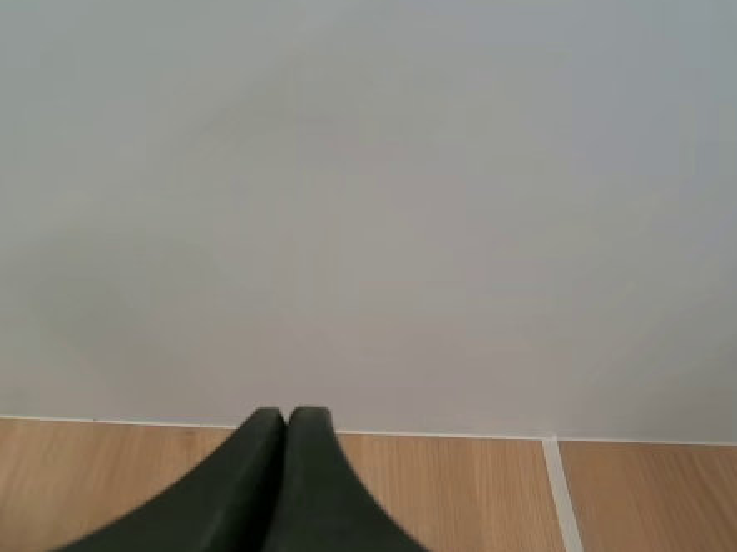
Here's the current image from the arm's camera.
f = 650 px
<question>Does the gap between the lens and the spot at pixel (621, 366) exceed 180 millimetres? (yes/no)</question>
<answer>Yes.</answer>
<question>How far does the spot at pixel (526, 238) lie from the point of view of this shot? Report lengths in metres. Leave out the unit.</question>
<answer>0.357</answer>
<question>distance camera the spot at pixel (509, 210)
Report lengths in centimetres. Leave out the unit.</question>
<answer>34.3</answer>
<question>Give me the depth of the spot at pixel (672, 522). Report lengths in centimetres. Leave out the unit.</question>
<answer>44.9</answer>
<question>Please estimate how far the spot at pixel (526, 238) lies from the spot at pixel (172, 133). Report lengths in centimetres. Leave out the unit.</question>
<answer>19.5</answer>
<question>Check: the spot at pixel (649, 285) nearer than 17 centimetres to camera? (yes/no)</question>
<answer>No.</answer>
